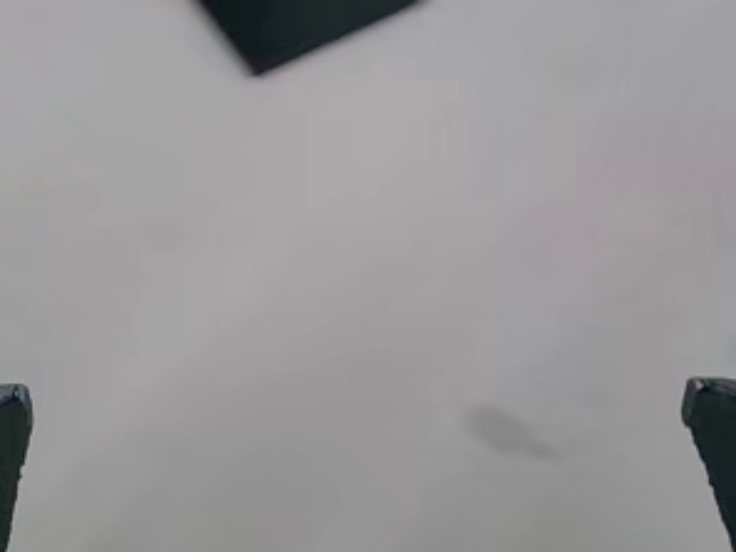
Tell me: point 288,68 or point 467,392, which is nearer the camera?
Point 467,392 is nearer the lens.

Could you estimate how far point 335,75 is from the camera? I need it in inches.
I'd estimate 10 inches.

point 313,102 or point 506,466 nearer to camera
It's point 506,466.

